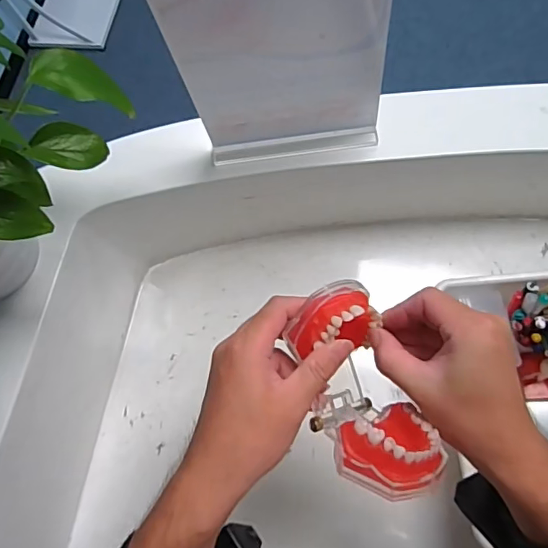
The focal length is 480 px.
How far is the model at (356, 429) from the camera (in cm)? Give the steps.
Endpoints: (309, 296), (410, 497)
Actual size ≈ 16.4 cm
Size in the image = √((410 − 309)² + (497 − 296)²) = 225 px
Depth = focal length × actual size / size in the image = 480 × 16.4 / 225 = 35.0 cm
